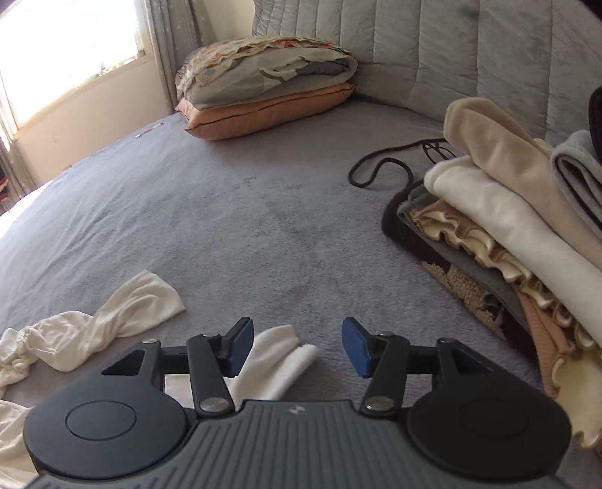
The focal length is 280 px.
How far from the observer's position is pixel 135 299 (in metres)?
0.268

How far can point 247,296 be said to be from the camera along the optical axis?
248mm

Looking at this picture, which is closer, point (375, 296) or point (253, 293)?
point (375, 296)

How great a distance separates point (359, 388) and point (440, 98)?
50.5cm

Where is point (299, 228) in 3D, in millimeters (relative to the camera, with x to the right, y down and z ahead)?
(3, -28, 302)

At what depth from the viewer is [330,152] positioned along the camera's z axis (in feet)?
1.423

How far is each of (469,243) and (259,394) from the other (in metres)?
0.175

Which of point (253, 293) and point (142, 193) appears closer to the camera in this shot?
point (253, 293)

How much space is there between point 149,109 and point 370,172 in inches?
88.00

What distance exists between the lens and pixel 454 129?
17.2cm

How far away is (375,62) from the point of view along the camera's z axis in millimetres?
518

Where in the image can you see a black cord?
[376,169]

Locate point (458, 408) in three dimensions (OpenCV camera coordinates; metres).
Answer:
(0.037, 0.035, 0.048)

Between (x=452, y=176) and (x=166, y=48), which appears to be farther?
(x=166, y=48)

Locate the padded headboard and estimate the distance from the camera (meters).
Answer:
(451, 48), 0.342 meters

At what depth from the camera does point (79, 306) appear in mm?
278

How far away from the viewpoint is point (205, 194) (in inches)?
16.17

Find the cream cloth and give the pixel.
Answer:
(113, 315)

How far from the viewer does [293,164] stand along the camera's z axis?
1.393 ft

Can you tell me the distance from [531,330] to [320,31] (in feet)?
2.940
